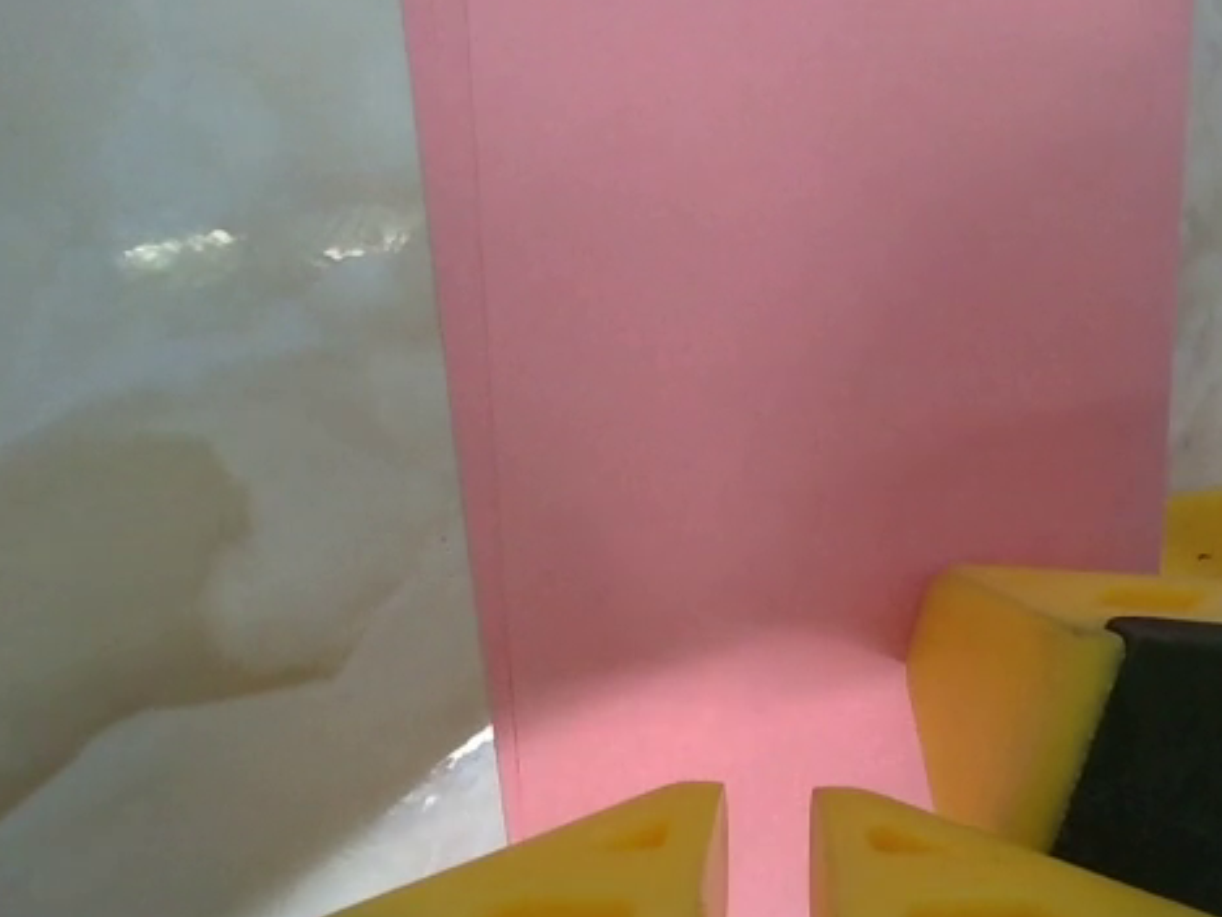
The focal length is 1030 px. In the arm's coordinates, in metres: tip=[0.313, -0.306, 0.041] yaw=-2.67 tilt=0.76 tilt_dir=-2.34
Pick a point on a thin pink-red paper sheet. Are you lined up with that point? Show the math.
Thin pink-red paper sheet: at (800, 108)
Spot straight below the gripper: (616, 730)
Gap right in the image ≈ 0.025 m
Gap up in the image ≈ 0.066 m
Image right, in the arm's axes = (cos(yaw), sin(yaw)) = (cos(-2.67), sin(-2.67)) = (-0.891, -0.454)
Image up, in the arm's axes = (-sin(yaw), cos(yaw)) = (0.454, -0.891)
Move = gap right * image right + gap up * image up = 0.025 * (-0.891, -0.454) + 0.066 * (0.454, -0.891) = (0.008, -0.070) m
Target = tip + move = (0.313, -0.306) + (0.008, -0.070) = (0.321, -0.376) m
Length of the move = sqrt(0.008^2 + (-0.070)^2) = 0.070 m
Lined up (within 0.02 m)? 0.070 >= 0.02, so no
